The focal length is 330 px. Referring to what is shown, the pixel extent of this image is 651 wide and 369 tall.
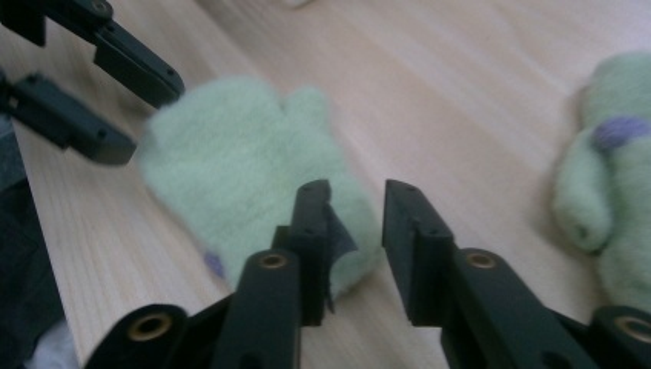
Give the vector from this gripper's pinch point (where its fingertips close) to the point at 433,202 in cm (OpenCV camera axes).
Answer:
(3.7, 0.1, 2.7)

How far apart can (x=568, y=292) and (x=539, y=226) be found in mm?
25

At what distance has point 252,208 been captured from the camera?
0.11m

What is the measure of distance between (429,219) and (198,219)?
0.289 ft

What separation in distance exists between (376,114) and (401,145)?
0.070ft

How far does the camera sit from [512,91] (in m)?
0.16

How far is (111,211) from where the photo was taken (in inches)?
6.13

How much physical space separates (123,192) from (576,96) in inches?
8.69

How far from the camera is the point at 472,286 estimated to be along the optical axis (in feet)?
0.19

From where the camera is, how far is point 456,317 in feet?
0.22

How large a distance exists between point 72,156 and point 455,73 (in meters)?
0.20

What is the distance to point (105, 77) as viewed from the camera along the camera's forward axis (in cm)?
20.0

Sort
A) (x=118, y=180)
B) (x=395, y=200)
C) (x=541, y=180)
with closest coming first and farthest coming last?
(x=395, y=200), (x=541, y=180), (x=118, y=180)

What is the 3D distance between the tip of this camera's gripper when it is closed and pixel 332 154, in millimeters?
20

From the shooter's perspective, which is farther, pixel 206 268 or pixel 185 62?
pixel 185 62

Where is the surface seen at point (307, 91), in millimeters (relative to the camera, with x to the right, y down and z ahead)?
(-8, -44, 159)

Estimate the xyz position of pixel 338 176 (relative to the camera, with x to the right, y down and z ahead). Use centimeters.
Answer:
(0.5, -0.3, 11.0)

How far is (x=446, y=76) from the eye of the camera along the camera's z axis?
17.1 centimetres

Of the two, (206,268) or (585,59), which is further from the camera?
(585,59)

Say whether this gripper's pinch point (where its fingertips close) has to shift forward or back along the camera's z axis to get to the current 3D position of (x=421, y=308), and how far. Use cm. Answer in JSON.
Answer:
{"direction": "back", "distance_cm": 3.8}

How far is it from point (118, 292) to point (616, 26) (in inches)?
10.72

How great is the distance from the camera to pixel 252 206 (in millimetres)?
112

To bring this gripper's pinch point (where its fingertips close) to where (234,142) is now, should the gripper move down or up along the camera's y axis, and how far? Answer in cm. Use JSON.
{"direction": "up", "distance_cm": 2.5}

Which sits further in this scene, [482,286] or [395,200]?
[395,200]

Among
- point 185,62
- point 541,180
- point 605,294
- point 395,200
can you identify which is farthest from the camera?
point 185,62

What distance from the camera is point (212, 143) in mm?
144

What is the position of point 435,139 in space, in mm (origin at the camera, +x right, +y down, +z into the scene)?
(51, -21, 154)
